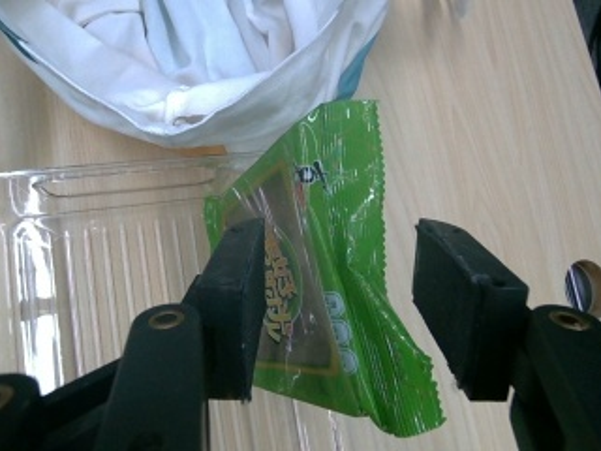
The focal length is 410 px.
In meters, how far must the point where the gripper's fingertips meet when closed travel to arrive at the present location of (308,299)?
0.055

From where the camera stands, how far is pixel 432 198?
312 mm

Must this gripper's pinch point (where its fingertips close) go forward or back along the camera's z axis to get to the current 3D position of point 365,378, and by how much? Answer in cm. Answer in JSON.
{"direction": "forward", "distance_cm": 2.2}

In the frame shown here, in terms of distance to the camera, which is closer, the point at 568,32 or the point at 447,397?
the point at 447,397

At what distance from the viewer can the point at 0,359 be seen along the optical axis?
22.5cm

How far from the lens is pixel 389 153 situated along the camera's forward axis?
1.014 feet

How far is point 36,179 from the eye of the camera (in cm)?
24.6

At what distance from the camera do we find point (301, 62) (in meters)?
0.189

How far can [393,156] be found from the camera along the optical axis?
0.309m

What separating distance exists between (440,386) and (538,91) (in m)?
0.270

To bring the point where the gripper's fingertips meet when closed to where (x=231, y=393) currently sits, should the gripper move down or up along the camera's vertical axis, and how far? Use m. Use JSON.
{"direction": "down", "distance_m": 0.025}

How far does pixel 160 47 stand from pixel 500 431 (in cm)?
35.3

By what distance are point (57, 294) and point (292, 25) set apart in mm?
211

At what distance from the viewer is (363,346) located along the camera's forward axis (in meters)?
0.136

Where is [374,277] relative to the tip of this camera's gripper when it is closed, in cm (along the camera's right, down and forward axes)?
(1.5, 1.1, 2.7)

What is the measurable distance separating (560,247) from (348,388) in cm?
28.1

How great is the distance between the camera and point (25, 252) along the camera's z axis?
237 millimetres

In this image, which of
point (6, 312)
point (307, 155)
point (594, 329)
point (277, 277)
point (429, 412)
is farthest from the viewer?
point (6, 312)

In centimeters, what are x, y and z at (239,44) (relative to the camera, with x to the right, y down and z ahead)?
(-4.2, -12.4, 27.8)

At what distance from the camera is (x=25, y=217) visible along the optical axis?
0.240 m

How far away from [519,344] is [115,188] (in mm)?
244

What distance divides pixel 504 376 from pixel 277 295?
120 mm

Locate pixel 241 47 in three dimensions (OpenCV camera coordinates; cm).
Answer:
(-4.0, -12.1, 27.8)

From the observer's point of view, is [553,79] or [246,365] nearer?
[246,365]

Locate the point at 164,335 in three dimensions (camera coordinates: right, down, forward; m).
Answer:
(-0.021, 0.017, 0.064)

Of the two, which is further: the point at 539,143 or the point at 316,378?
the point at 539,143

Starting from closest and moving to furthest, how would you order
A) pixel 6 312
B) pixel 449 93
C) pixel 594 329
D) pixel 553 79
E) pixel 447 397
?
1. pixel 594 329
2. pixel 6 312
3. pixel 447 397
4. pixel 449 93
5. pixel 553 79
